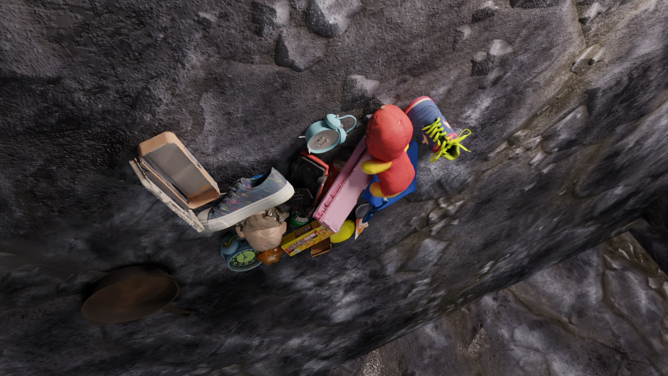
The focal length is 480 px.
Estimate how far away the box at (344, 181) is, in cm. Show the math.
Edges: (364, 135), (313, 217)
True size across the view ≈ 22.1 cm
Size in the image = √((364 − 313)² + (217 − 135)²) = 97 px
Distance from the camera = focal length × true size / size in the image = 480 × 22.1 / 97 = 109.4 cm
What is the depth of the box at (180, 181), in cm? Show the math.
Edges: (137, 148), (203, 225)
True size across the view ≈ 19.6 cm
Size in the image = √((203 − 137)² + (225 − 148)²) = 101 px
Distance from the camera = focal length × true size / size in the image = 480 × 19.6 / 101 = 93.1 cm
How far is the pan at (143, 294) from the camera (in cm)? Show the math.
Edges: (82, 302), (177, 292)
True size across the view ≈ 25.2 cm
Size in the image = √((177 − 82)² + (302 − 292)²) = 96 px
Distance from the camera = focal length × true size / size in the image = 480 × 25.2 / 96 = 126.0 cm
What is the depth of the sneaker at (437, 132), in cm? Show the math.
Edges: (419, 96), (456, 157)
True size across the view ≈ 16.9 cm
Size in the image = √((456 − 419)² + (157 − 96)²) = 71 px
Distance from the camera = focal length × true size / size in the image = 480 × 16.9 / 71 = 114.3 cm
